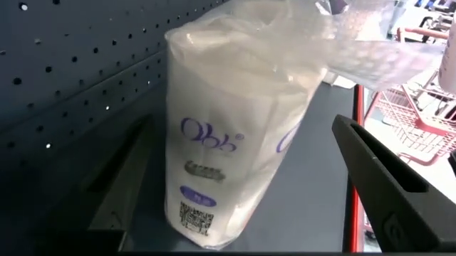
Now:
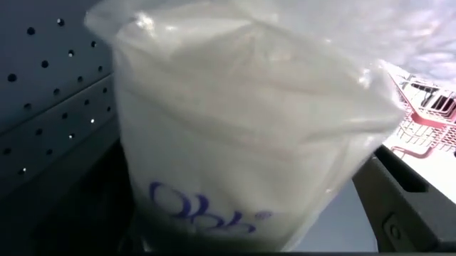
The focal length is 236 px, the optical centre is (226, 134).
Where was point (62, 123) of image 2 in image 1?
[102, 97]
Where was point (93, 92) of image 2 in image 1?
[127, 75]
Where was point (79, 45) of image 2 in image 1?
[120, 36]
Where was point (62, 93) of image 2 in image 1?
[104, 73]
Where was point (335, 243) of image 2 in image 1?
[310, 210]
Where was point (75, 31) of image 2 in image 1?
[118, 25]
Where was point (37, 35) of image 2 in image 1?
[93, 28]
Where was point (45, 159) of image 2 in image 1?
[88, 125]
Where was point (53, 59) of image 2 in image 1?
[101, 46]
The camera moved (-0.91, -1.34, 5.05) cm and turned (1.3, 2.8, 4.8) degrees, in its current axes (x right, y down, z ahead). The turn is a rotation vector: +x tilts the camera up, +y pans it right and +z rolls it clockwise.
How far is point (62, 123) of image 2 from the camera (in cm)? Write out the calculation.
Same point in image 1: (102, 97)
Lens distortion: small
Corrected for the turn = (102, 97) rotated by (-1.3, -2.8, -4.8) degrees = (85, 113)
Parallax in x = 85 - 62 = 23 px
Pixels from centre = 85 - 226 = -141 px
Depth = (focal length × move right - pixels from centre × move ahead) / parallax = (236 × (-0.91) - (-141) × 5.05) / 23 = (-214.76 - (-712.05)) / 23 = 497.29 / 23 = 21.6 cm
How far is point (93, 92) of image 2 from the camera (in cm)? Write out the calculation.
Same point in image 1: (127, 75)
Lens distortion: small
Corrected for the turn = (127, 75) rotated by (-1.3, -2.8, -4.8) degrees = (109, 88)
Parallax in x = 109 - 93 = 16 px
Pixels from centre = 109 - 226 = -117 px
Depth = (focal length × move right - pixels from centre × move ahead) / parallax = (236 × (-0.91) - (-117) × 5.05) / 16 = (-214.76 - (-590.85)) / 16 = 376.09 / 16 = 23.5 cm
